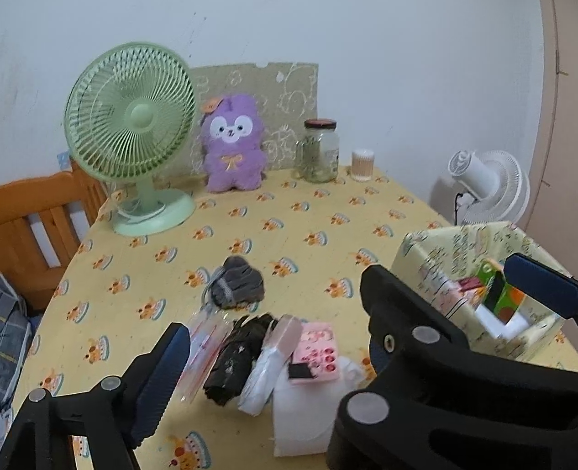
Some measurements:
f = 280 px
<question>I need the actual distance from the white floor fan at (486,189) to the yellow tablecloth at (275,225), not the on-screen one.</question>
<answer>65.6 centimetres</answer>
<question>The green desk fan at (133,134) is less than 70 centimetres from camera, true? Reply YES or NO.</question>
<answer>YES</answer>
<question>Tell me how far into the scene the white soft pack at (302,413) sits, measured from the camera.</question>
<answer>18.7 centimetres</answer>
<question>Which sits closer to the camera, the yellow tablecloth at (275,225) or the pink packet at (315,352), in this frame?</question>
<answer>the pink packet</answer>
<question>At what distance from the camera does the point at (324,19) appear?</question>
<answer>53.8 centimetres</answer>
